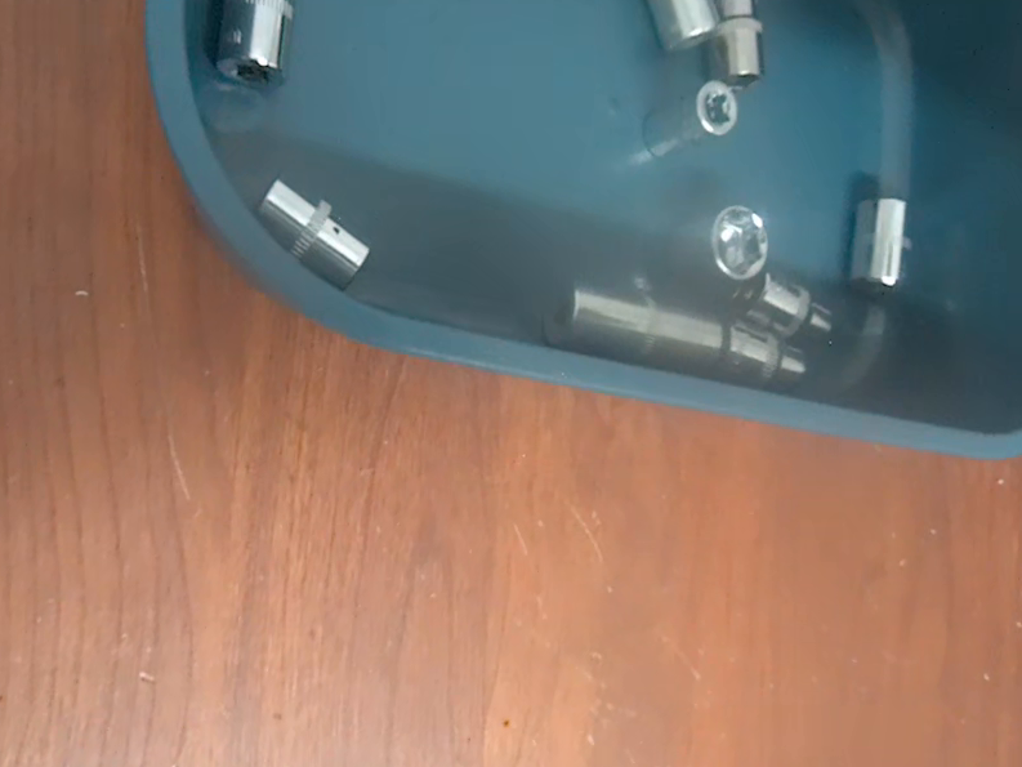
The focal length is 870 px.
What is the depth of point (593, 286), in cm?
24.0
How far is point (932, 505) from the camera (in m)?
0.296
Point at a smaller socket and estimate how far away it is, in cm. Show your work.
Position in the image: (696, 116)
Endpoints: (643, 132), (736, 102)
Apparent size = √((736 − 643)² + (132 − 102)²) = 98 px
Actual size ≈ 2.7 cm
Distance = focal length × actual size ÷ apparent size = 870 × 2.7 ÷ 98 = 24.0 cm
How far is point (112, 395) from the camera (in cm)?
19.2
